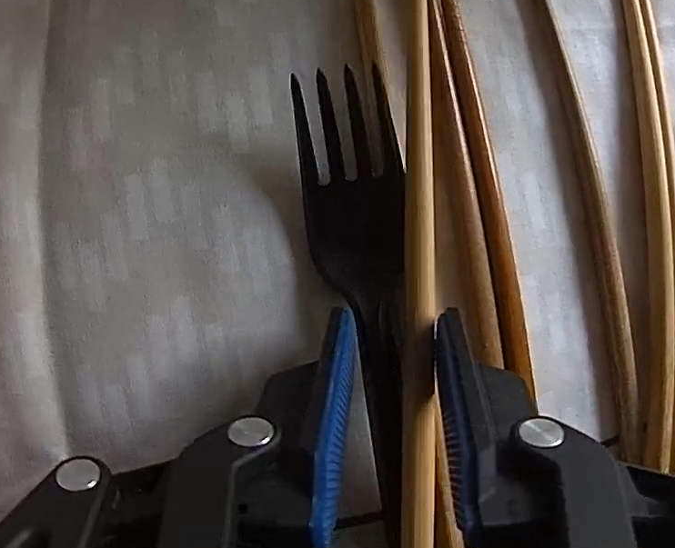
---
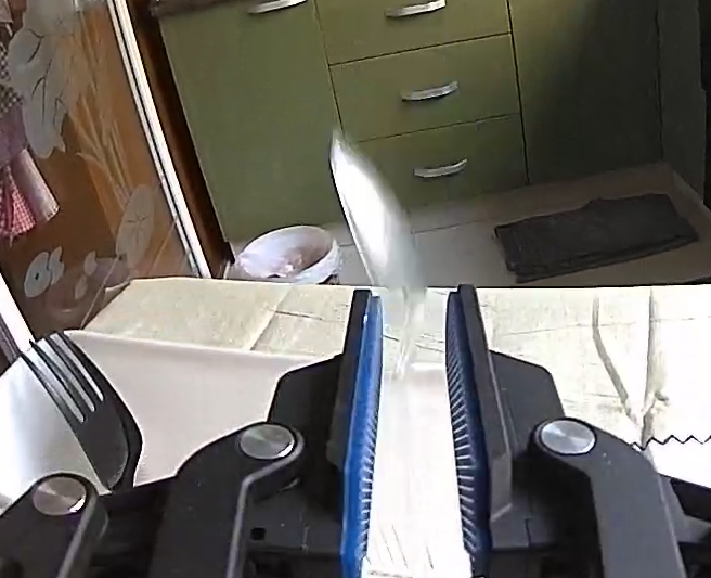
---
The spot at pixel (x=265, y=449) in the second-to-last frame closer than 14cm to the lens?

yes

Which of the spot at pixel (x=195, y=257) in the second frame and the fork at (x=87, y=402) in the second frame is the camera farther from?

The spot at pixel (x=195, y=257) in the second frame is more distant.

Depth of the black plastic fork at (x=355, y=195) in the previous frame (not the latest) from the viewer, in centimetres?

13.5cm.

